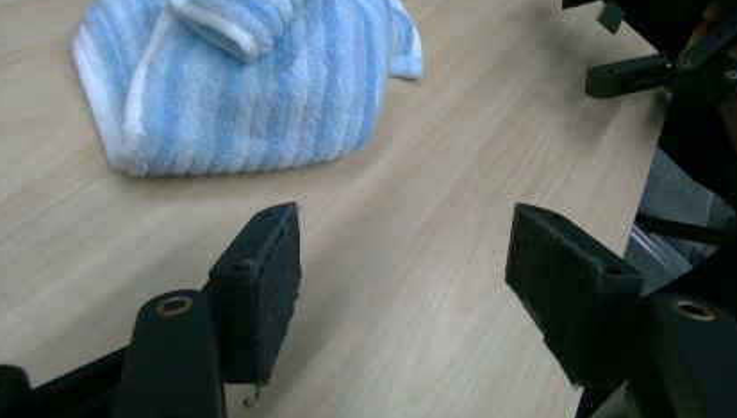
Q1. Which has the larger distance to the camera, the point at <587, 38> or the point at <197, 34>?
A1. The point at <587, 38>.

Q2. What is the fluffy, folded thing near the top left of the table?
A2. It is a towel.

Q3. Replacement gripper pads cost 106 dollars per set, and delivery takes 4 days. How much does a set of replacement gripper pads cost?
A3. A set of replacement gripper pads costs 106 dollars.

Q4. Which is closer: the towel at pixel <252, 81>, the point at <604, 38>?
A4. The towel at pixel <252, 81>.

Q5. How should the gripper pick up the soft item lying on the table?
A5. It should pinch a raised fold of the fabric between its jaws and lift it gently.

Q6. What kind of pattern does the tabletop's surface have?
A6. The tabletop has a pale wood-grain pattern with fine streaks.

